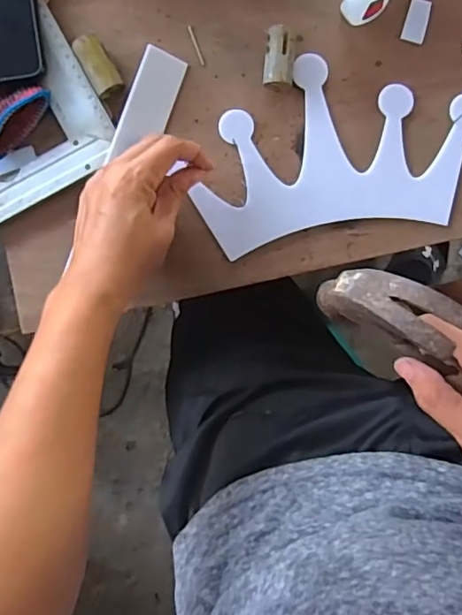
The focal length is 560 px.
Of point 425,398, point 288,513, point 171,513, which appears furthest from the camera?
point 171,513

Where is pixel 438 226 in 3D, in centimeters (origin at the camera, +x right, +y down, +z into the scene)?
(18.3, -7.2, 48.6)

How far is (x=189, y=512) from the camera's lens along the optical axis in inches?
19.99

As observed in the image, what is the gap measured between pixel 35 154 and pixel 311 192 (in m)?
0.243

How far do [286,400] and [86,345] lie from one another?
0.633 feet

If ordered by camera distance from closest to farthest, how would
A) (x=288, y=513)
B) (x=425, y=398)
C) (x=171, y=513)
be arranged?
(x=425, y=398)
(x=288, y=513)
(x=171, y=513)

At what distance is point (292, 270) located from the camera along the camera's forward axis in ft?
1.620

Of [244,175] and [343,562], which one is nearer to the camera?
[343,562]

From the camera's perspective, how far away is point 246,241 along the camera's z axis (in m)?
0.489

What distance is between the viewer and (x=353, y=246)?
1.616ft

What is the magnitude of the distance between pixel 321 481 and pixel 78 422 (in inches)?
7.46

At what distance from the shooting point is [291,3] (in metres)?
0.471

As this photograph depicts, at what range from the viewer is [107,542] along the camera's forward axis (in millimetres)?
1303

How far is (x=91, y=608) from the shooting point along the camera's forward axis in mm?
1300

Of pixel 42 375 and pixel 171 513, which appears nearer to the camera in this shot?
pixel 42 375

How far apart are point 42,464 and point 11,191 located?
0.763 feet

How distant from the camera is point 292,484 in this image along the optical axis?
45.8 cm

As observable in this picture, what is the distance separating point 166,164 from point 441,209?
24.3 cm

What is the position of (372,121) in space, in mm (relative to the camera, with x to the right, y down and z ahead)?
(125, -165, 477)

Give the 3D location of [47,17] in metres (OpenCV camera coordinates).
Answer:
(-0.160, -0.252, 0.464)

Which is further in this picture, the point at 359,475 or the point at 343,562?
the point at 359,475

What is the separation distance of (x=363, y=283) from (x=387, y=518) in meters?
0.163

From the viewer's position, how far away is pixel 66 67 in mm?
468
